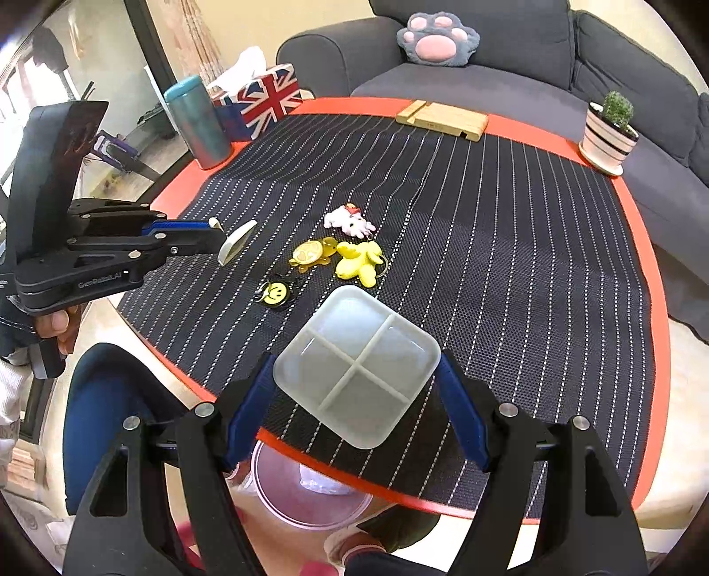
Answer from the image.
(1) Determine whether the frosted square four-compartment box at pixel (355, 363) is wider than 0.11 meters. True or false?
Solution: False
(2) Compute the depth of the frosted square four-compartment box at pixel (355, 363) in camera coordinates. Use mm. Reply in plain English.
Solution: From the lens, the frosted square four-compartment box at pixel (355, 363) is about 111 millimeters away.
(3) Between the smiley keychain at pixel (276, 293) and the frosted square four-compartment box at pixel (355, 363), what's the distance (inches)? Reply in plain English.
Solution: The smiley keychain at pixel (276, 293) and the frosted square four-compartment box at pixel (355, 363) are 4.7 inches apart.
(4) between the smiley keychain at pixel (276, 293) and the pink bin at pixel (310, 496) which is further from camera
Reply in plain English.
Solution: For the smiley keychain at pixel (276, 293) versus the pink bin at pixel (310, 496), the deeper object is the pink bin.
